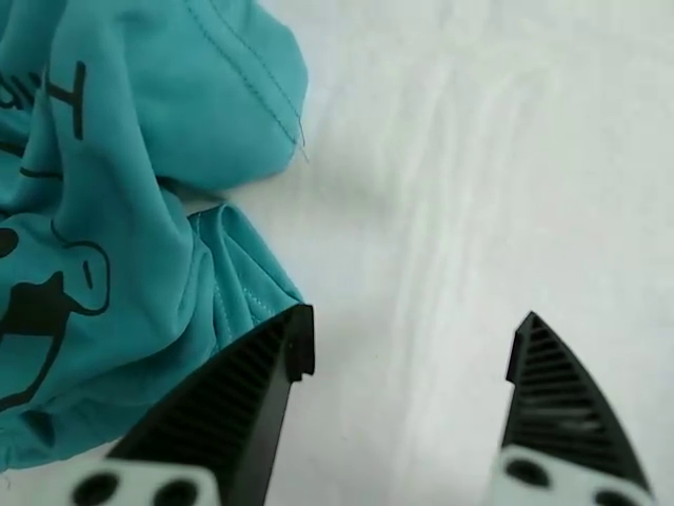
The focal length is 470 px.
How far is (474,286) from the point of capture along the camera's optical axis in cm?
17.0

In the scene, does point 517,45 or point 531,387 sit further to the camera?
point 517,45

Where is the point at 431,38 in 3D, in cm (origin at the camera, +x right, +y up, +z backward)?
(3.0, 6.8, -15.1)

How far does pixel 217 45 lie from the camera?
0.131 m

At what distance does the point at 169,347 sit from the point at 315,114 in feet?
0.302

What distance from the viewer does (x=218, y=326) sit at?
172mm

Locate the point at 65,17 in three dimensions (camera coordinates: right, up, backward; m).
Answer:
(-0.065, 0.056, -0.113)

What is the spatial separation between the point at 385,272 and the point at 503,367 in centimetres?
5.7

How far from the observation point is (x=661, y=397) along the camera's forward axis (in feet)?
0.571

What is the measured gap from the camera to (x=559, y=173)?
0.158 metres

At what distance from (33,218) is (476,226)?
0.152m

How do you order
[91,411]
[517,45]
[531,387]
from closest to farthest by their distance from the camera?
[531,387] → [517,45] → [91,411]

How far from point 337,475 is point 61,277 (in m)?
0.130

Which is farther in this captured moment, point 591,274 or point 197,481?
point 591,274

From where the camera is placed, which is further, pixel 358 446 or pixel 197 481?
pixel 358 446

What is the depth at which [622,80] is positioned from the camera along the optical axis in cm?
14.9

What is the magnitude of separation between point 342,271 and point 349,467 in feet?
0.274

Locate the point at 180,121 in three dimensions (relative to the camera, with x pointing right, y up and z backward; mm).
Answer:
(-43, 36, -129)

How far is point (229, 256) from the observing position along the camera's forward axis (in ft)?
0.541

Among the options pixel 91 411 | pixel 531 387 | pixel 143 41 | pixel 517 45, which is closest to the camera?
pixel 531 387

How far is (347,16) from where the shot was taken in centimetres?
15.2

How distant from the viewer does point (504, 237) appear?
0.541ft

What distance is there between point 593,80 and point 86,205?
15.8 cm
